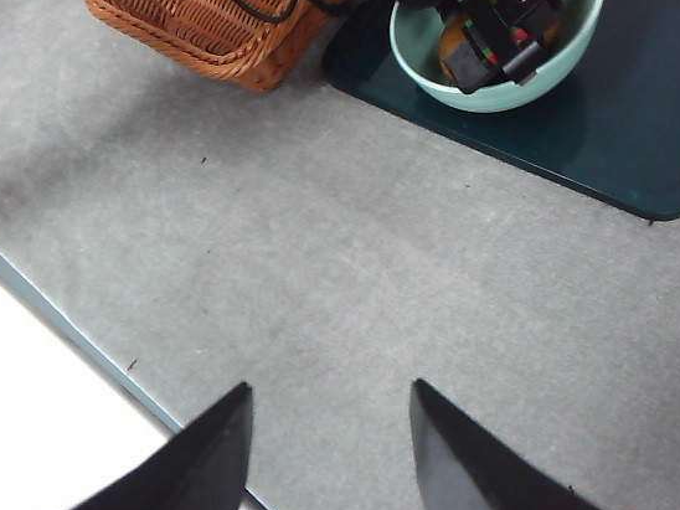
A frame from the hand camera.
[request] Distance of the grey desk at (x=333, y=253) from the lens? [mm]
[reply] About 361 mm
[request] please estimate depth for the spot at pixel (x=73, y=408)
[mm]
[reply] About 371 mm
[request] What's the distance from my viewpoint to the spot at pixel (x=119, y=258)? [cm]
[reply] About 41.0 cm
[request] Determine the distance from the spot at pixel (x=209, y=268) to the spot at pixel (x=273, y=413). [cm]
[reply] About 11.2 cm
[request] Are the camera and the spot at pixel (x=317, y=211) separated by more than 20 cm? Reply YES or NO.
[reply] YES
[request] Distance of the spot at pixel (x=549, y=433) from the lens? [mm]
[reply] About 289 mm
